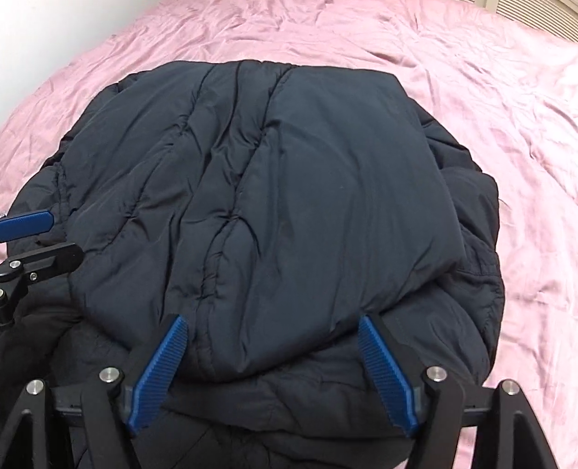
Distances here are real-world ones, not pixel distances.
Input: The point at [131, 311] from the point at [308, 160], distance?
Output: 5.0 inches
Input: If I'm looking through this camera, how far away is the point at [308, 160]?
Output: 6.1 inches
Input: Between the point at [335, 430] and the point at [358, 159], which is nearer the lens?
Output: the point at [335, 430]
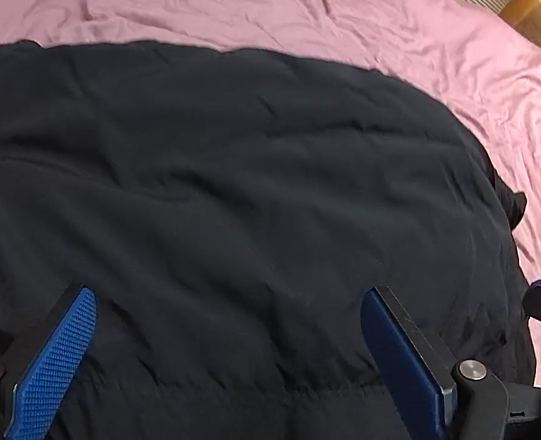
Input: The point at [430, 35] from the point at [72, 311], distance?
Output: 38.1 inches
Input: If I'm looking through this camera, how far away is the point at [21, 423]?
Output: 2.2 inches
